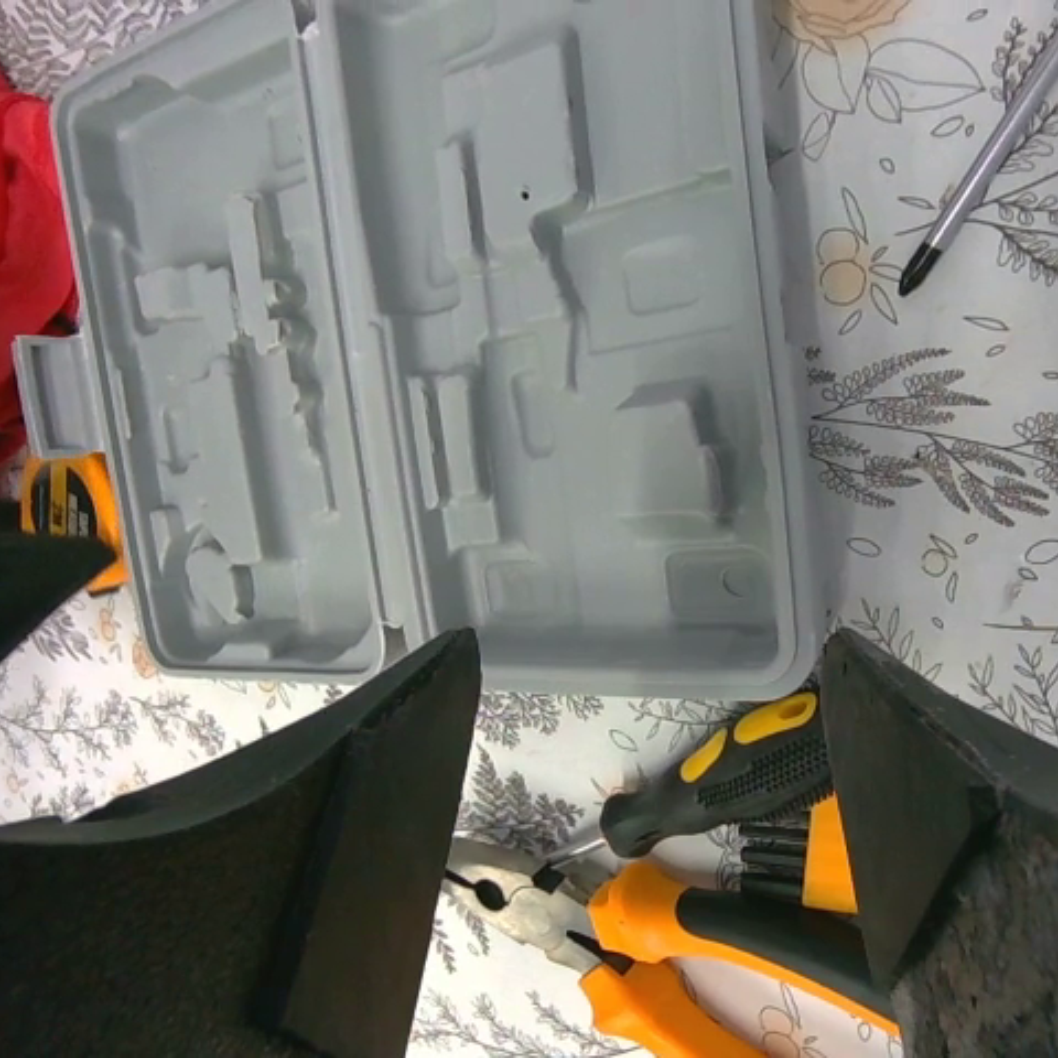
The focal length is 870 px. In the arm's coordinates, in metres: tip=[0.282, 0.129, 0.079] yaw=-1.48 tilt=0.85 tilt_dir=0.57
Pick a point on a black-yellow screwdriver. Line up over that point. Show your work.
Black-yellow screwdriver: pixel (763, 770)
Where the gripper would land: (771, 587)
Error right in the image: about 0.002 m
Error up in the image: about -0.040 m
Image right, in the arm's axes = (cos(yaw), sin(yaw)) = (cos(-1.48), sin(-1.48)) = (0.091, -0.996)
Image up, in the arm's axes = (-sin(yaw), cos(yaw)) = (0.996, 0.091)
Move = error right * image right + error up * image up = 0.002 * (0.091, -0.996) + (-0.040) * (0.996, 0.091) = (-0.040, -0.006) m
Goal = tip + move = (0.282, 0.129) + (-0.040, -0.006) = (0.242, 0.123) m
Length of the move = sqrt((-0.040)^2 + (-0.006)^2) = 0.040 m
Lined up already (within 0.02 m)? 0.040 >= 0.02, so no
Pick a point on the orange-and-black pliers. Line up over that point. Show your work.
Orange-and-black pliers: pixel (616, 935)
Where the gripper would land: (771, 587)
Error right in the image: about -0.040 m
Error up in the image: about -0.097 m
Image right, in the arm's axes = (cos(yaw), sin(yaw)) = (cos(-1.48), sin(-1.48)) = (0.091, -0.996)
Image up, in the arm's axes = (-sin(yaw), cos(yaw)) = (0.996, 0.091)
Move = error right * image right + error up * image up = -0.040 * (0.091, -0.996) + (-0.097) * (0.996, 0.091) = (-0.100, 0.031) m
Goal = tip + move = (0.282, 0.129) + (-0.100, 0.031) = (0.182, 0.160) m
Length of the move = sqrt((-0.100)^2 + 0.031^2) = 0.105 m
Lined up already (within 0.02 m)? 0.105 >= 0.02, so no
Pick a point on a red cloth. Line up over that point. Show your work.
Red cloth: pixel (5, 254)
Where the gripper would land: (771, 587)
Error right in the image: about -0.316 m
Error up in the image: about 0.104 m
Image right, in the arm's axes = (cos(yaw), sin(yaw)) = (cos(-1.48), sin(-1.48)) = (0.091, -0.996)
Image up, in the arm's axes = (-sin(yaw), cos(yaw)) = (0.996, 0.091)
Move = error right * image right + error up * image up = -0.316 * (0.091, -0.996) + 0.104 * (0.996, 0.091) = (0.075, 0.324) m
Goal = tip + move = (0.282, 0.129) + (0.075, 0.324) = (0.357, 0.453) m
Length of the move = sqrt(0.075^2 + 0.324^2) = 0.333 m
Lined up already (within 0.02 m)? 0.333 >= 0.02, so no
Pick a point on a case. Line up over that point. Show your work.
Case: pixel (426, 362)
Where the gripper would land: (771, 587)
Error right in the image: about -0.106 m
Error up in the image: about 0.055 m
Image right, in the arm's axes = (cos(yaw), sin(yaw)) = (cos(-1.48), sin(-1.48)) = (0.091, -0.996)
Image up, in the arm's axes = (-sin(yaw), cos(yaw)) = (0.996, 0.091)
Move = error right * image right + error up * image up = -0.106 * (0.091, -0.996) + 0.055 * (0.996, 0.091) = (0.045, 0.111) m
Goal = tip + move = (0.282, 0.129) + (0.045, 0.111) = (0.327, 0.240) m
Length of the move = sqrt(0.045^2 + 0.111^2) = 0.120 m
Lined up already (within 0.02 m)? 0.120 >= 0.02, so no
